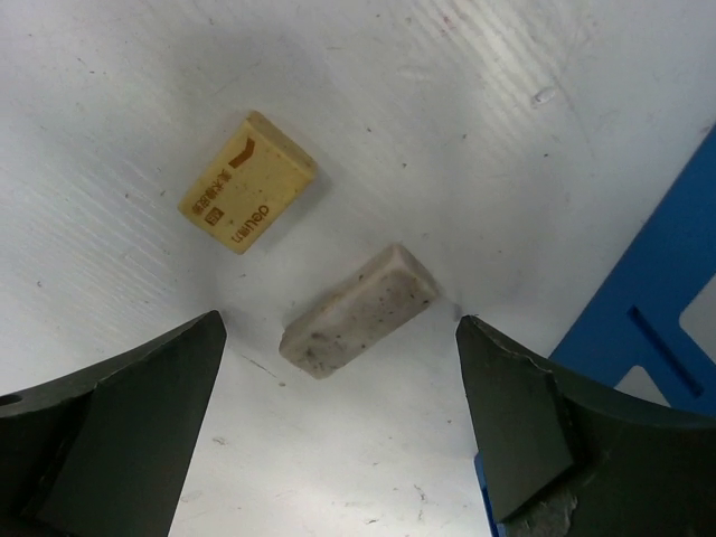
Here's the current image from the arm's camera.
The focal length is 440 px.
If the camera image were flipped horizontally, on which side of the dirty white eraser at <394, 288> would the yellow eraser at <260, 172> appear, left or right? Right
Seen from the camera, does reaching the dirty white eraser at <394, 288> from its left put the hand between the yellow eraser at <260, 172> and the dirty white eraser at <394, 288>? Yes
